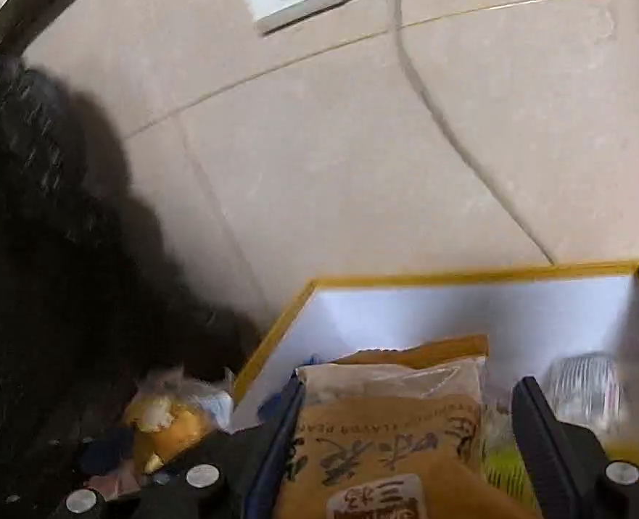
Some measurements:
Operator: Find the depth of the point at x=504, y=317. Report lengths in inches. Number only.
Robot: 14.5
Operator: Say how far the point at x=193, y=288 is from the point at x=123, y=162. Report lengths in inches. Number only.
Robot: 7.5
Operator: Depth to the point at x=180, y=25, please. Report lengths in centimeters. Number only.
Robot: 38.8
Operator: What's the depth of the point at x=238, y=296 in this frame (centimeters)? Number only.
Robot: 56.7
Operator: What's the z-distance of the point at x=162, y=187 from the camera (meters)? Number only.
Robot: 0.505
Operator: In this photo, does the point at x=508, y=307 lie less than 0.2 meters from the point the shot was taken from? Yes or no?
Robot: No.
